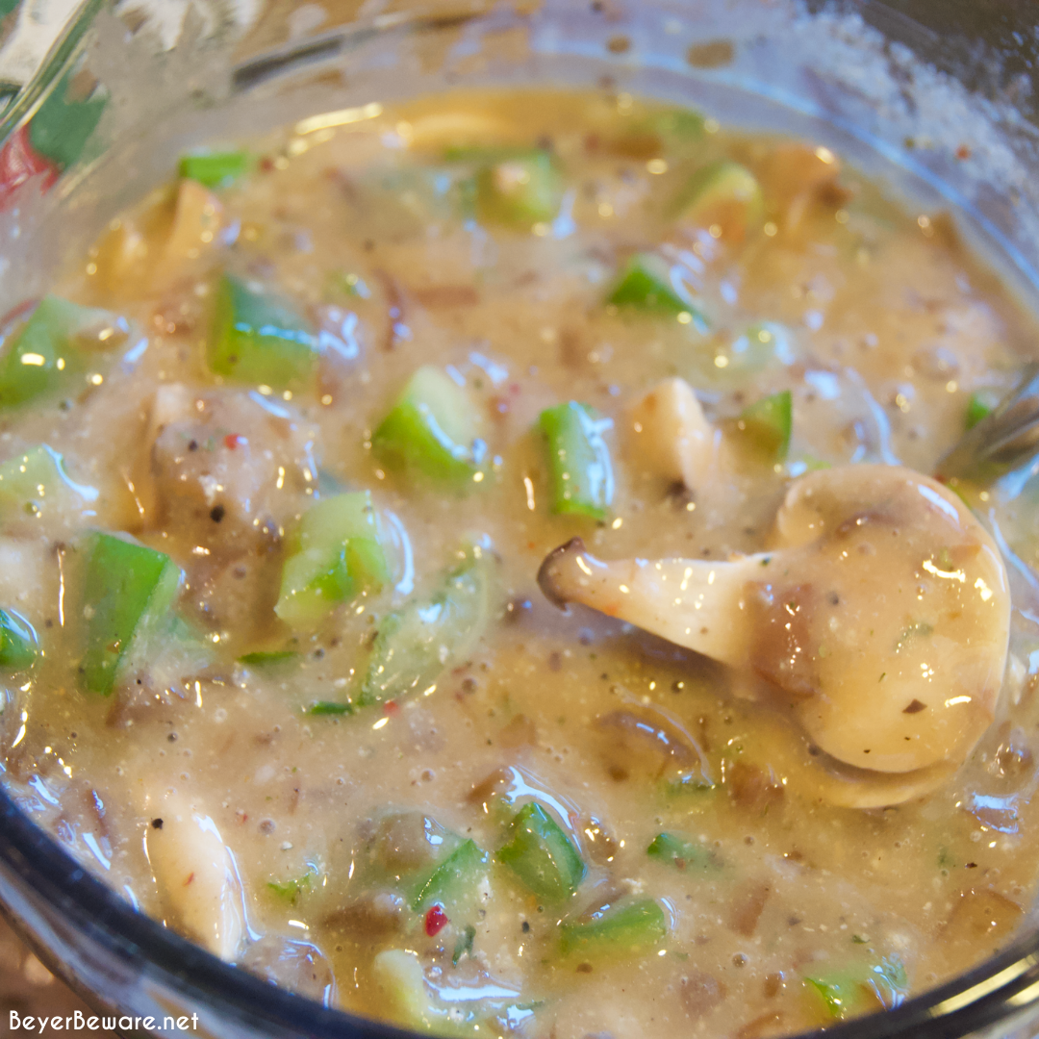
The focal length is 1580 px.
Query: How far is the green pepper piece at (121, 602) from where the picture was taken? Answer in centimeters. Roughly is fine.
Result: Close to 15 centimeters.
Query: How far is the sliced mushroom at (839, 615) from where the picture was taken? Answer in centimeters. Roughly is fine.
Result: Close to 14 centimeters.
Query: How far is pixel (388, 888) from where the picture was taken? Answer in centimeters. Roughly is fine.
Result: Close to 14 centimeters.
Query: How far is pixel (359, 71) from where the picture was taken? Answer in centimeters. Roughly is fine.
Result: Close to 19 centimeters.
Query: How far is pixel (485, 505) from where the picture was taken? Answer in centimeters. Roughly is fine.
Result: Close to 16 centimeters.
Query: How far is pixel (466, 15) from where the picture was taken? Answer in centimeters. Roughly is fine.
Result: Close to 19 centimeters.
